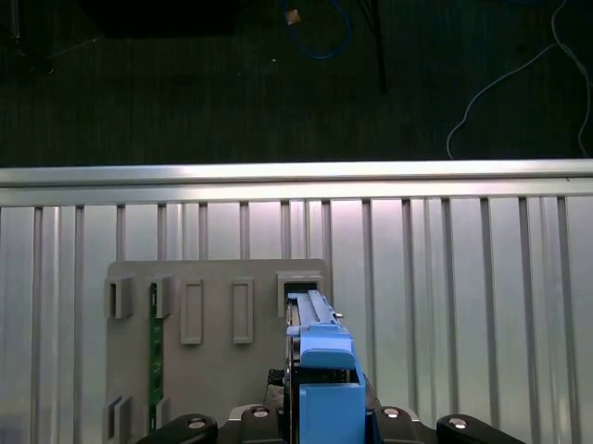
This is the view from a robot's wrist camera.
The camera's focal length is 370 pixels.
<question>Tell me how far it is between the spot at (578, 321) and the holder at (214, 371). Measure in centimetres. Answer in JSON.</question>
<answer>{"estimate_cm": 35.9}</answer>
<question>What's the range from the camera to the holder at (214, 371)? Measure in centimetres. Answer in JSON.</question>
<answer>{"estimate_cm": 33.8}</answer>
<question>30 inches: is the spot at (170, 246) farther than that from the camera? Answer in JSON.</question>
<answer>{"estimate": false}</answer>
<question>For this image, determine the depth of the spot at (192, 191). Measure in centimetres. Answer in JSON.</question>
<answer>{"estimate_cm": 35.3}</answer>
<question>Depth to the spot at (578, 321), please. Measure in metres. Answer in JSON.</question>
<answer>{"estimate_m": 0.361}</answer>
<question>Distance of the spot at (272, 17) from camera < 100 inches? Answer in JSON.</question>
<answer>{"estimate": true}</answer>
